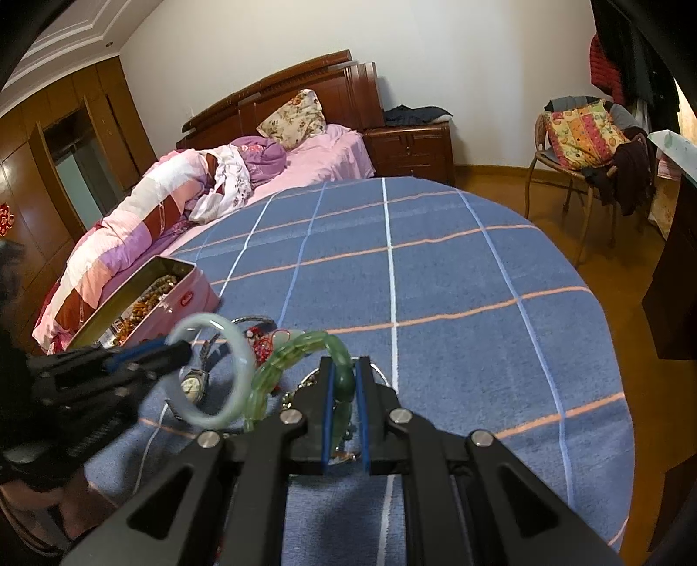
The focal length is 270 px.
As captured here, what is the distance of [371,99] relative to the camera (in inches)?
51.73

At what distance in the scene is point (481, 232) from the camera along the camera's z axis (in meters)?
0.21

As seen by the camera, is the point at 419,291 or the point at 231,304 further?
the point at 231,304

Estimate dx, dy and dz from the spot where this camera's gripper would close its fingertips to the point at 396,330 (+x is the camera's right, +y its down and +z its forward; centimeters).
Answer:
(3.7, -1.4, 4.7)

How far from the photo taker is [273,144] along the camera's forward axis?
1.13 m

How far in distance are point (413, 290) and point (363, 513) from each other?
15.5 centimetres

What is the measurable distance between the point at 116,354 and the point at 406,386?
0.612 ft

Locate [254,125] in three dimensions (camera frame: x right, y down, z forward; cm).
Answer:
(-65.2, -131.9, 166.2)

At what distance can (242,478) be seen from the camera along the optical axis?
4.9cm

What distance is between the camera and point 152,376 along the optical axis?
0.396 ft

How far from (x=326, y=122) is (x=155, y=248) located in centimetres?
132.2

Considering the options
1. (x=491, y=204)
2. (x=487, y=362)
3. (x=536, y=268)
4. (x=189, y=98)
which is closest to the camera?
(x=487, y=362)

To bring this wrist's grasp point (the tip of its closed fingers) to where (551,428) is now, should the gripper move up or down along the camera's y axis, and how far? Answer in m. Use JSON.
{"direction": "down", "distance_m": 0.028}

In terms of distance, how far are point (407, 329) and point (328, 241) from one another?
5.63 inches

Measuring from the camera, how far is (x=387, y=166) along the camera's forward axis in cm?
149.3

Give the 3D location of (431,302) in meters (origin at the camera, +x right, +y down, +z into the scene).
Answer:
(0.065, 0.003, 0.183)

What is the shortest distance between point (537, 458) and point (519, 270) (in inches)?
5.53

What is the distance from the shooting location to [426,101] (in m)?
1.40

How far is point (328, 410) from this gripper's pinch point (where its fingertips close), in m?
0.05

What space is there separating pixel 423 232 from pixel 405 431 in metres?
0.21

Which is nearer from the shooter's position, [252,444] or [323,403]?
[252,444]

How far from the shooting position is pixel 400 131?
131.1 cm

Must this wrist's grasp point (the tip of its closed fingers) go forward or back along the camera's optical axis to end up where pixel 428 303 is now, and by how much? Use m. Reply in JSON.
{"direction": "forward", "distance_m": 0.055}

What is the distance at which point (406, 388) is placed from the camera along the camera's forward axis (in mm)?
144

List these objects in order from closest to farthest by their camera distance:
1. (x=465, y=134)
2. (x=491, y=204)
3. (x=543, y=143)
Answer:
(x=491, y=204)
(x=543, y=143)
(x=465, y=134)

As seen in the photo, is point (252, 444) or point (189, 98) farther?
point (189, 98)

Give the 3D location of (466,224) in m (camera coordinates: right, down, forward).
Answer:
(0.122, -0.071, 0.229)
